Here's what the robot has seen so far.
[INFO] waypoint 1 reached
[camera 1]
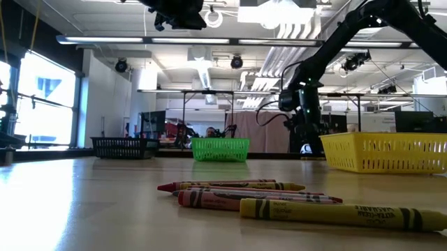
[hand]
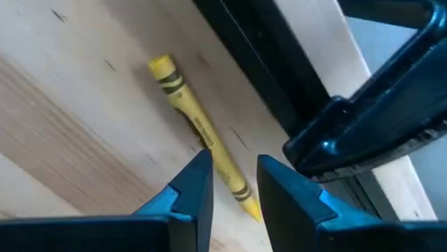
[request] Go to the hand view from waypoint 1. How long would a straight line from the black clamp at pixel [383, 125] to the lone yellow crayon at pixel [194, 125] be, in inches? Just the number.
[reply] 2.7
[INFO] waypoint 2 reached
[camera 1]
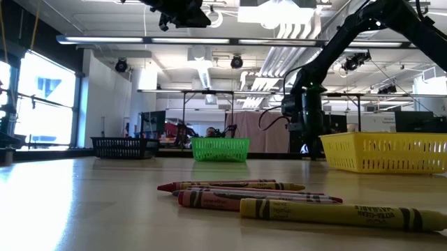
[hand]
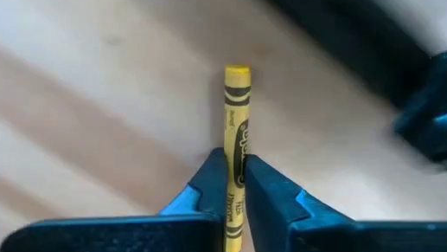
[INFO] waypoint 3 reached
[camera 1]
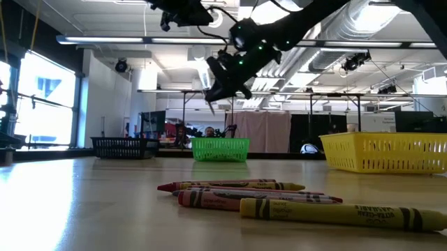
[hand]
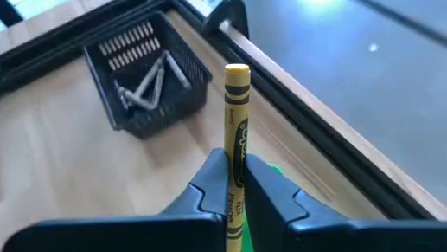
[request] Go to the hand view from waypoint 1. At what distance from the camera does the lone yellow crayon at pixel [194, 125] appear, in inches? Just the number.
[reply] 4.5
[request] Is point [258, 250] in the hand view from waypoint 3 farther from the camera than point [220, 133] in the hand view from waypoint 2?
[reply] nope
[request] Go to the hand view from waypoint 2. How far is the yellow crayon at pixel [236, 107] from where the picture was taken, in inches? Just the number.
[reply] 3.7
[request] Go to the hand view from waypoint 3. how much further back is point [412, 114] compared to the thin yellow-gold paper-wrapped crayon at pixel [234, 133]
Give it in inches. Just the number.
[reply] 44.8
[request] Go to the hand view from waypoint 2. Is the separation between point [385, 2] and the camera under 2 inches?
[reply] nope
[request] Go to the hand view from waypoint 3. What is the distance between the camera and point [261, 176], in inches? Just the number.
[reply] 3.3
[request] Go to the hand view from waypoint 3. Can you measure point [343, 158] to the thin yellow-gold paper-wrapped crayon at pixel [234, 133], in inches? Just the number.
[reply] 7.7
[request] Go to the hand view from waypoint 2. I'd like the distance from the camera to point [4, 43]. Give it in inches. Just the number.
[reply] 3.7
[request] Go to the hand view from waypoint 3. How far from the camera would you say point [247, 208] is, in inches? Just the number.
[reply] 3.6
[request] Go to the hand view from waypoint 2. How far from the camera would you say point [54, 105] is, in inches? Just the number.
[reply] 4.1
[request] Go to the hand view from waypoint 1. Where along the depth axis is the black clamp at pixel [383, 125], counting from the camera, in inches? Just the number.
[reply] 3.5
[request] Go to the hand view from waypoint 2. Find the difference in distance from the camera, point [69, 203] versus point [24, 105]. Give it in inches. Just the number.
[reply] 0.8
